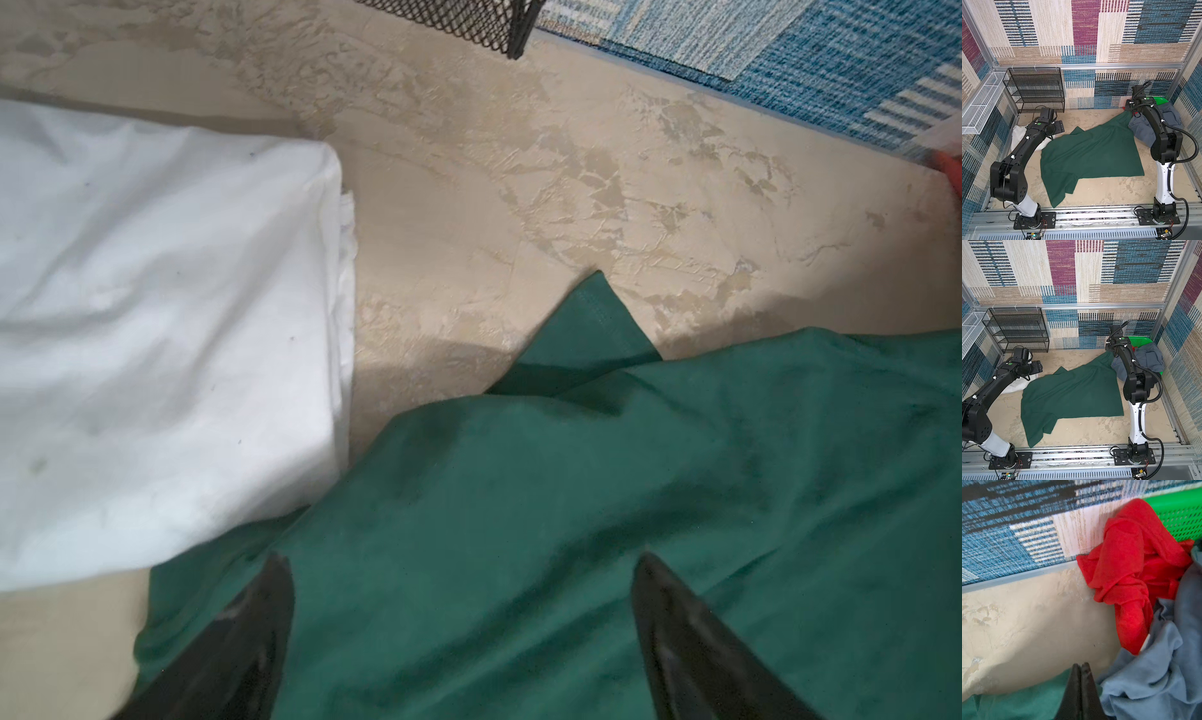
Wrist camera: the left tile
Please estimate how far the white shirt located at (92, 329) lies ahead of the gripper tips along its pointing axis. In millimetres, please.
133 millimetres
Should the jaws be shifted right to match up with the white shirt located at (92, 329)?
No
